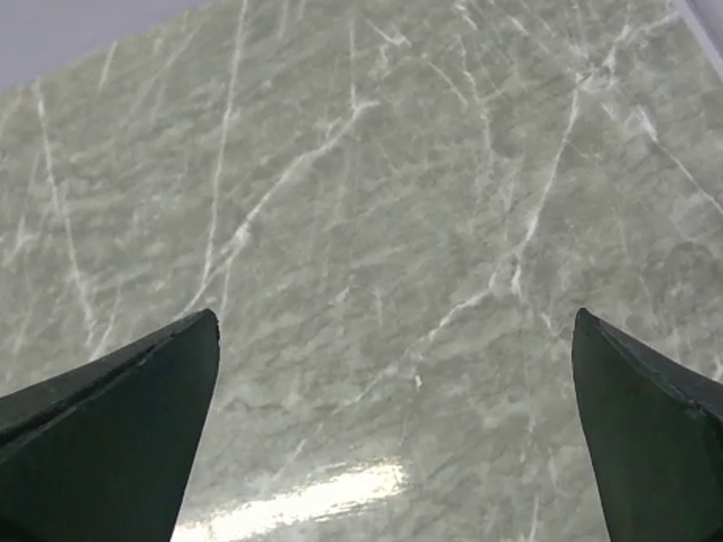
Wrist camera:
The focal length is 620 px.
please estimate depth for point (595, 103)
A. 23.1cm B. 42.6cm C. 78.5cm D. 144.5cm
B.
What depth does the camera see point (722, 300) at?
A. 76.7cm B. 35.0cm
B.
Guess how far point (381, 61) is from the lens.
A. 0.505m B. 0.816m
A.
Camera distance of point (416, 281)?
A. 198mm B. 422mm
B.
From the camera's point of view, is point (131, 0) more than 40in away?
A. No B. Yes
A.
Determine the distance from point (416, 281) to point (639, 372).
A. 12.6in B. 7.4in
A.
